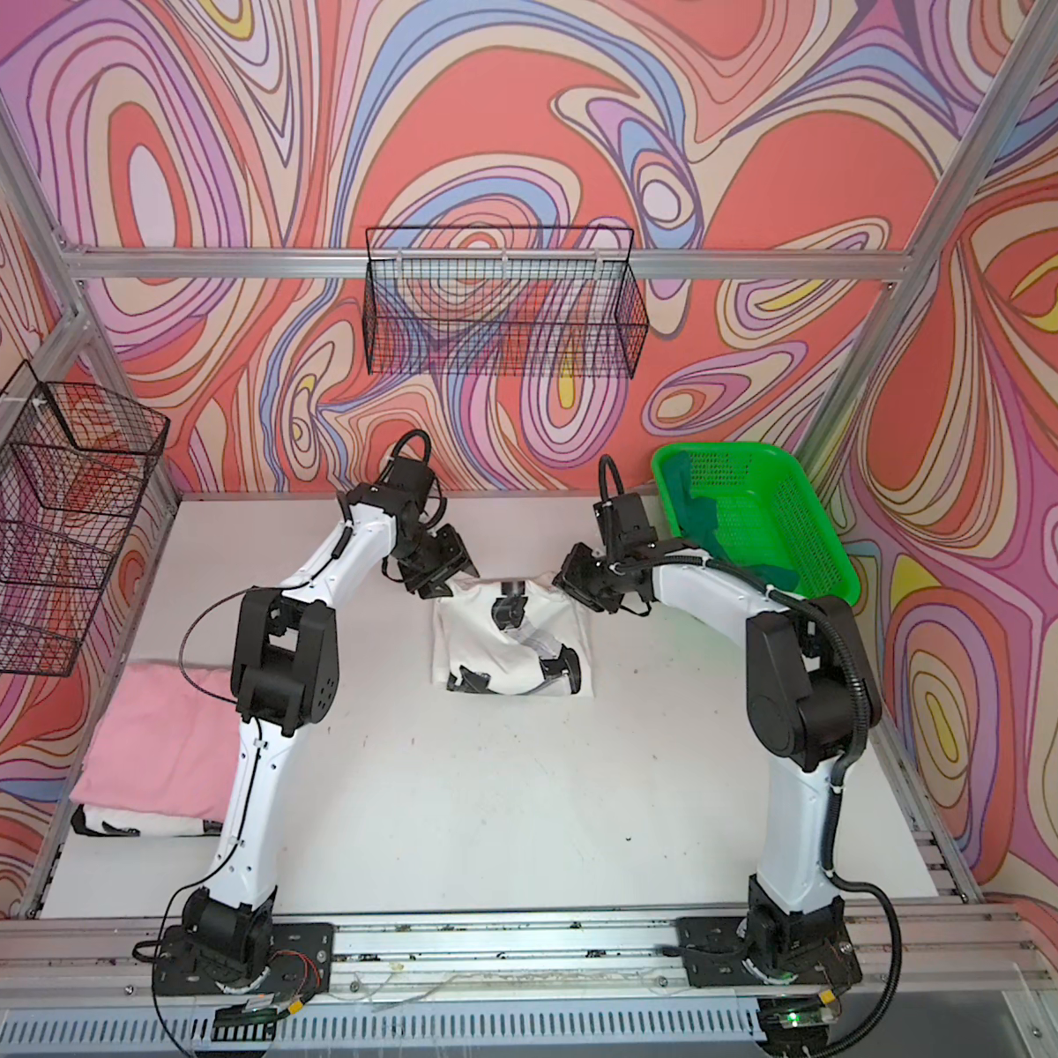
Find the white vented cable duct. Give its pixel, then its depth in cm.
(703, 1026), 70.8 cm
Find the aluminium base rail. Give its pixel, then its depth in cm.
(547, 964), 74.3 cm
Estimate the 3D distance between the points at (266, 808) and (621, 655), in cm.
60.0
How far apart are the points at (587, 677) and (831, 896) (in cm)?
39.2
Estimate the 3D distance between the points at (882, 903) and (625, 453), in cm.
77.2
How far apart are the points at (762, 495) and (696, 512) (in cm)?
13.7
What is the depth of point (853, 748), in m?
0.567
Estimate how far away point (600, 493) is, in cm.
83.8
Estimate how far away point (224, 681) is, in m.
0.640
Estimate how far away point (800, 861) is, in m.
0.615
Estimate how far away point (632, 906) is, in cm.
78.5
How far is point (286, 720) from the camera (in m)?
0.632
